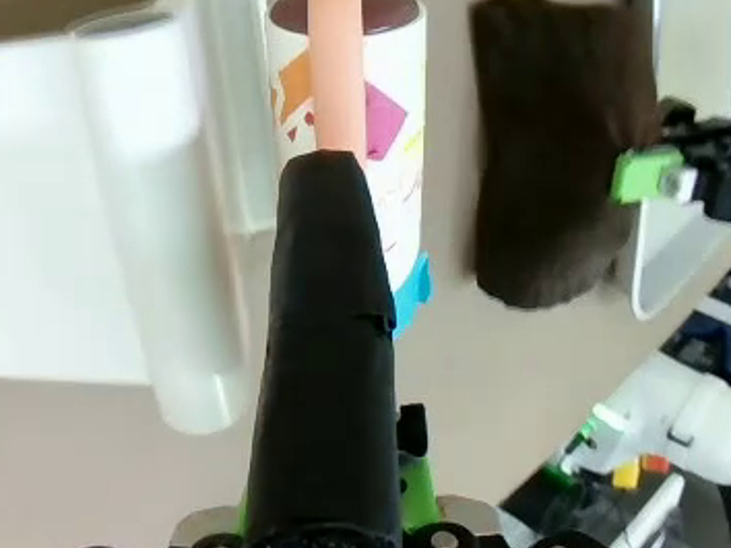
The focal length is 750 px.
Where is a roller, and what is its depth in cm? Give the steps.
Position in the image: (360, 108)
Opposite edges: (308, 54), (362, 52)
Span in pixels = √((362 − 308)² + (54 − 52)²) = 54 px
Actual span ≈ 1.2 cm
Distance = focal length × actual span / span in pixels = 750 × 1.2 / 54 = 16.7 cm
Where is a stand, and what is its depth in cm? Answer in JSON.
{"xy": [7, 220], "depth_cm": 19.4}
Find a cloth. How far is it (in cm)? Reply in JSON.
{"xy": [562, 151], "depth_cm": 34.6}
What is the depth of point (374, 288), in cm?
12.1
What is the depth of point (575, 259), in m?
0.37
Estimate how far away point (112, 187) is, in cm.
16.7
